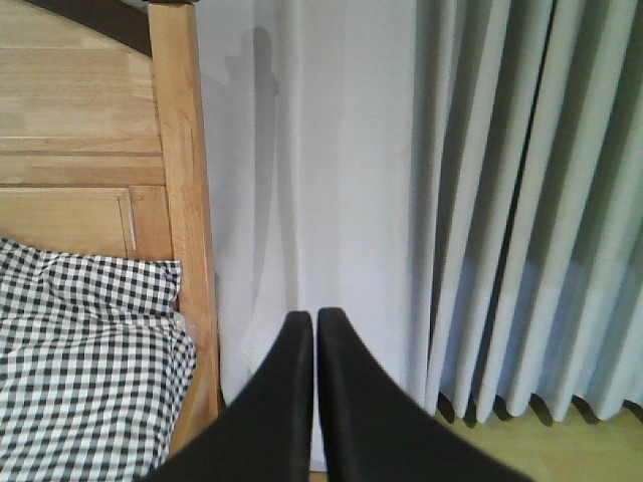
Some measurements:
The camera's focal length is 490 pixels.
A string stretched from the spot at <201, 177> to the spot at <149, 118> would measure 12.7 centimetres.
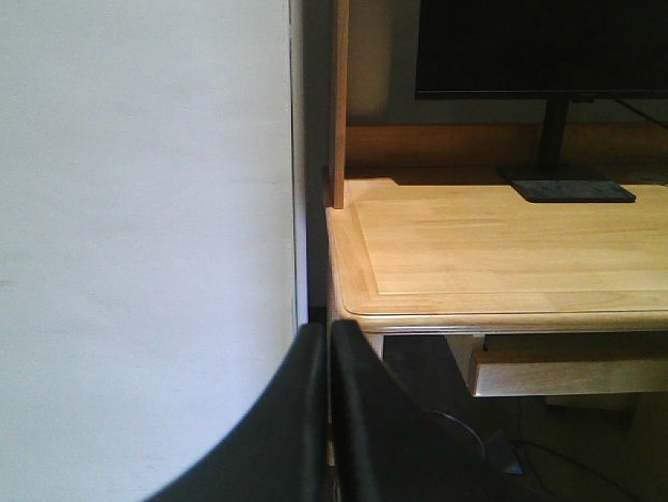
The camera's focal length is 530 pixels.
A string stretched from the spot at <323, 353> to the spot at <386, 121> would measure 100.5 centimetres.
